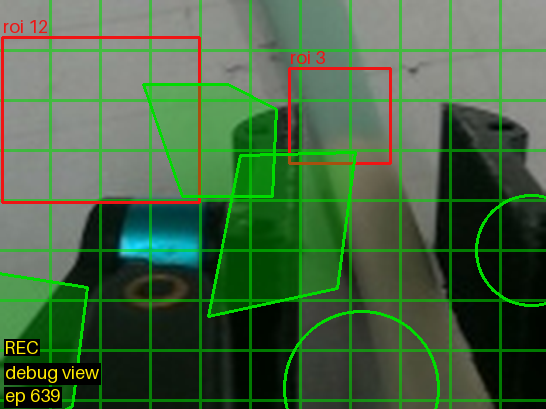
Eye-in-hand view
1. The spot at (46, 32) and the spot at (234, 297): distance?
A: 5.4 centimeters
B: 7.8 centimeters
B
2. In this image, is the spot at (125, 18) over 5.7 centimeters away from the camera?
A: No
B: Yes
B
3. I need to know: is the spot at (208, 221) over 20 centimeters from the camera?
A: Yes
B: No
B
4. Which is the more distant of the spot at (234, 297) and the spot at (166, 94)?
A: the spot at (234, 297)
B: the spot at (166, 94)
B
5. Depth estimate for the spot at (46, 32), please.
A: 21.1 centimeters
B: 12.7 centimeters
B
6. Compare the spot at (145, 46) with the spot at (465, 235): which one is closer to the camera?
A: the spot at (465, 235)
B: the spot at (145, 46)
A
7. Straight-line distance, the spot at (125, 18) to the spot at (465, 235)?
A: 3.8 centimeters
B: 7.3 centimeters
B
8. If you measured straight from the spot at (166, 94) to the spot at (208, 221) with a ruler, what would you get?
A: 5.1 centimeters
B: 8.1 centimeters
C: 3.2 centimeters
A
